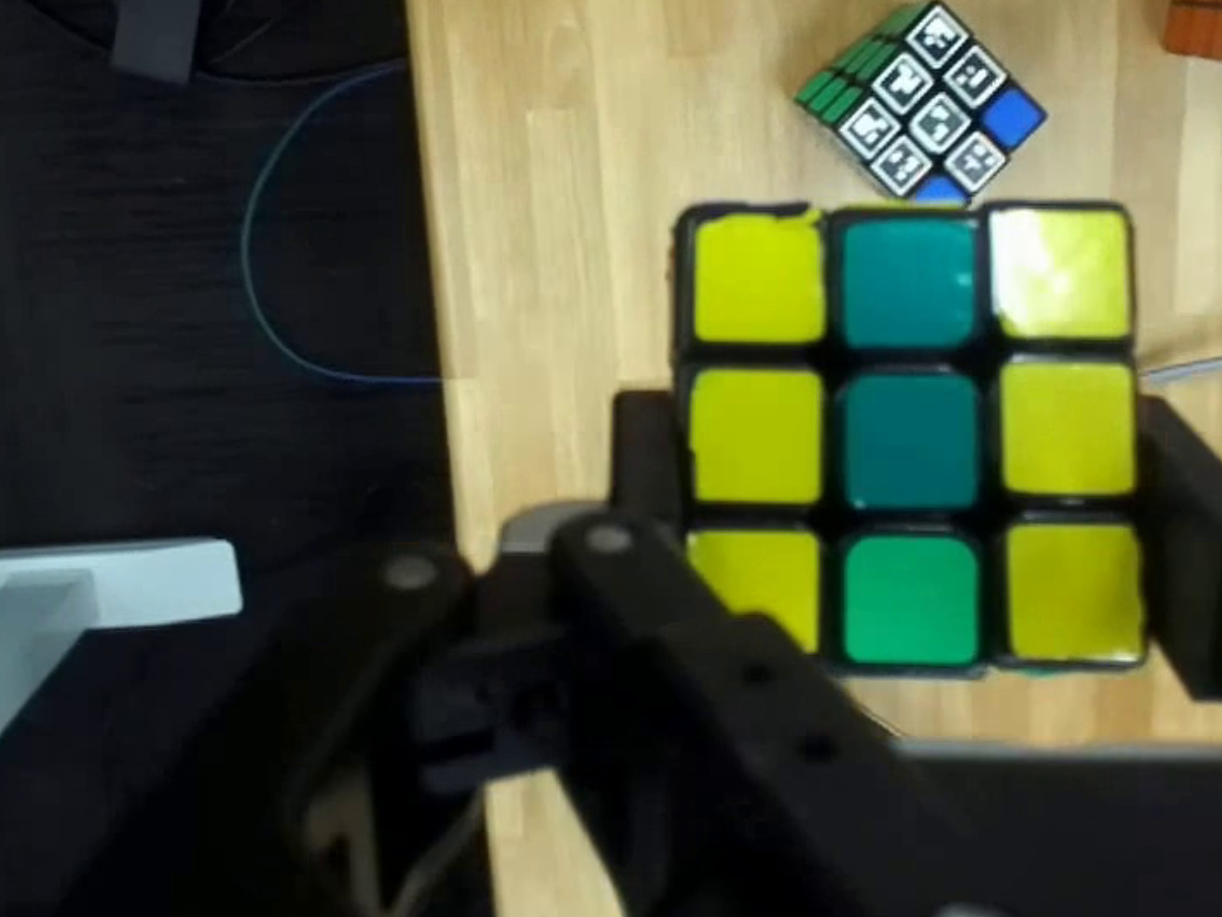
### What gripper opening do I need for the mixed-colour cube @ column 901, row 335 in cm? Digits only.
5.4

### Jaw opening for the blue-faced cube @ column 917, row 97 in cm? Digits only.
6.6

### How far does the blue-faced cube @ column 917, row 97 sit from the mixed-colour cube @ column 901, row 335 in cm? Digits only.
28.1

### Which of the blue-faced cube @ column 917, row 97 and the mixed-colour cube @ column 901, row 335 is at the front, depth-wise?
mixed-colour cube

